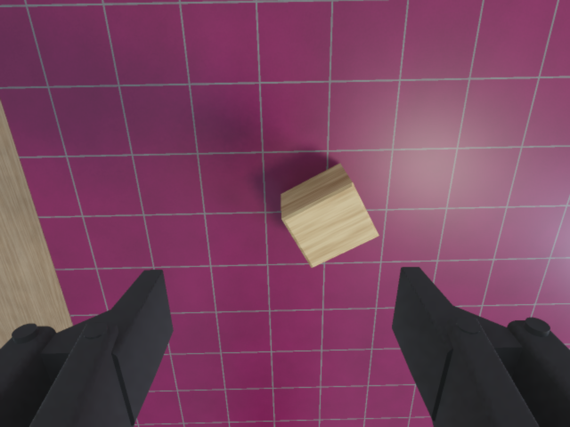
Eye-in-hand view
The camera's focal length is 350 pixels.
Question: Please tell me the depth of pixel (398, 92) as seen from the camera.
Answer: The depth is 18 cm.

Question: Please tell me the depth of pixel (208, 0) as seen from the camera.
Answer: The depth is 17 cm.

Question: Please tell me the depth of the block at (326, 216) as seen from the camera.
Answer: The depth is 17 cm.

